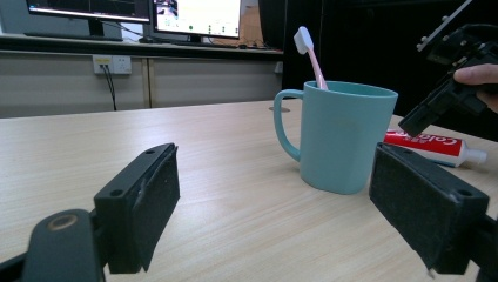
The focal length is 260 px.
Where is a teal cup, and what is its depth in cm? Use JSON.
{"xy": [347, 113], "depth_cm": 21.8}
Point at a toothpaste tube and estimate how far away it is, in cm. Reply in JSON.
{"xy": [445, 149], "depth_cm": 32.8}
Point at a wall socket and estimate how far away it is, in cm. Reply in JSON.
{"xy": [116, 62], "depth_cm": 124.5}
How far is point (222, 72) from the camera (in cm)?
161.8
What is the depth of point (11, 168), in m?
0.257
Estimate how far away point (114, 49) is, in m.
1.079
